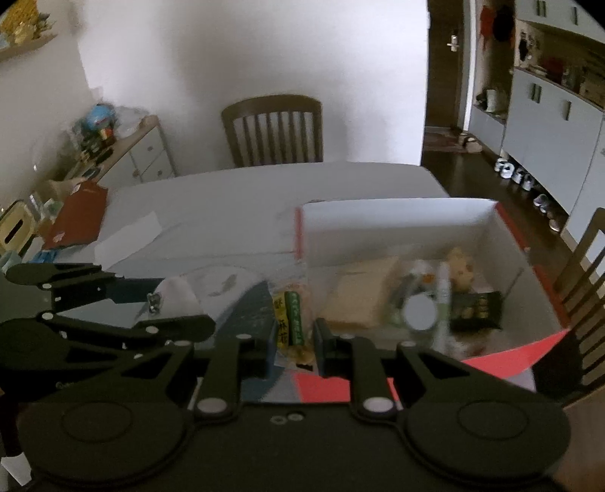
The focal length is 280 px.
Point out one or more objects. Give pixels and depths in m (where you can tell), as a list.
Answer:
- round white table (235, 193): 0.581 m
- clear snack packet (290, 322)
- red-brown folder (78, 216): 0.555 m
- white paper sheet (129, 237): 0.526 m

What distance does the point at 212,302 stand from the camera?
1.271 ft

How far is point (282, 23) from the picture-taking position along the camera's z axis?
0.858 meters

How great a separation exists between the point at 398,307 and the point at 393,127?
3.877ft

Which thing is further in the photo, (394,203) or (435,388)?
(394,203)

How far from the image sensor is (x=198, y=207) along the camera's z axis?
22.14 inches

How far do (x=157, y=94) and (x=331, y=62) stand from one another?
0.811 metres

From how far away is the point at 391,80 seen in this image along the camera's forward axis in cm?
102.5

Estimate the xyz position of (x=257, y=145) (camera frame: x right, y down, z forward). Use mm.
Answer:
(-185, -539, 1259)

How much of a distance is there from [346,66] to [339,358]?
4.147 feet

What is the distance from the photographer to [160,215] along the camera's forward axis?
1.843 feet

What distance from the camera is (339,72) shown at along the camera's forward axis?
102.0 centimetres

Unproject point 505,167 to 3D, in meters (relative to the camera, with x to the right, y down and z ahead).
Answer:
(1.795, -0.782, 1.839)

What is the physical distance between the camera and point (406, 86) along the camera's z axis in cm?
103.9

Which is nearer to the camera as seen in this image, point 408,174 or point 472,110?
point 408,174

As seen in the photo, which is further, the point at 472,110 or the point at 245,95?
the point at 472,110

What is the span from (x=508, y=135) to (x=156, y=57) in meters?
2.610

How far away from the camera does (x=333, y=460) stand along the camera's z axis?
0.041m
